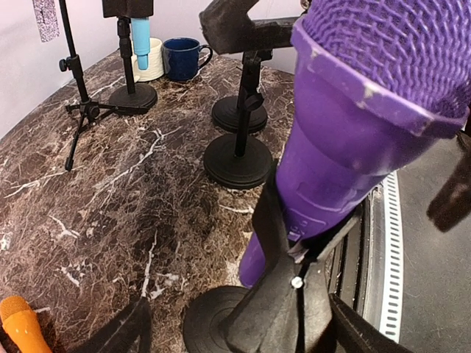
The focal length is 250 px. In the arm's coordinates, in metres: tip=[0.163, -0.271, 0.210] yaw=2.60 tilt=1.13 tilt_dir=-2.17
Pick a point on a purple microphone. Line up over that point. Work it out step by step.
Purple microphone: pixel (383, 76)
Spot straight below the gripper: (235, 311)
Offset right in the picture ≈ 0.018 m
Offset up in the picture ≈ 0.020 m
Picture right, in the arm's axes = (cos(yaw), sin(yaw)) = (cos(2.60), sin(2.60)) = (-0.857, 0.516)
Picture up, in the arm's axes = (-sin(yaw), cos(yaw)) = (-0.516, -0.857)
Move = offset right × picture right + offset up × picture up = 0.018 × (-0.857, 0.516) + 0.020 × (-0.516, -0.857) = (-0.026, -0.008) m
Goal = tip + move = (0.163, -0.271) + (-0.026, -0.008) = (0.137, -0.279) m
Length of the move = √((-0.026)² + (-0.008)²) = 0.027 m
Lined up to begin with (within 0.02 m)? 0.027 ≥ 0.02, so no
